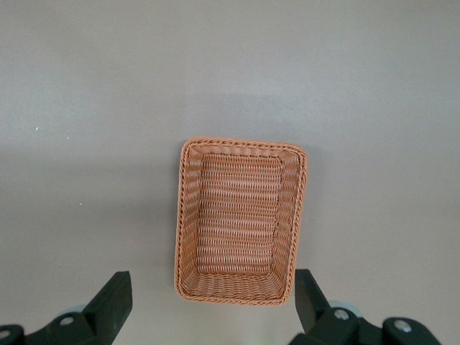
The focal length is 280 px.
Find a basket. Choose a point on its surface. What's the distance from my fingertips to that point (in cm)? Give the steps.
Where the fingertips would meet: at (213, 274), depth ≈ 16.4 cm
Basket: at (241, 187), depth ≈ 59.8 cm
Forward = object depth - fingertip depth = 59.8 - 16.4 = 43.4 cm
Right of the fingertips ≈ 3.2 cm
Down from the fingertips ≈ -3.1 cm
Total distance = √(forward² + right² + down²) = √(43.4² + 3.2² + (-3.1)²) = 43.6 cm
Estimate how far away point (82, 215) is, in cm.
61.6
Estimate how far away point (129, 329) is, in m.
0.654
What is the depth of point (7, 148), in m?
0.596
